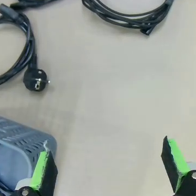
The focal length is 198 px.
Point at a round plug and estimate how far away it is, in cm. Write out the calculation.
Location: (35, 79)
Endpoints: (27, 88), (43, 70)
Size in the image = sqrt((43 - 27)**2 + (88 - 70)**2) = 24 px
True size ~ 4.0 cm
Depth = focal length * true size / size in the image = 198 * 4.0 / 24 = 33.0 cm
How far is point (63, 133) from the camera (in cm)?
33.6
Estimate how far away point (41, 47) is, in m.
0.333
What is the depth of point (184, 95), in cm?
32.2
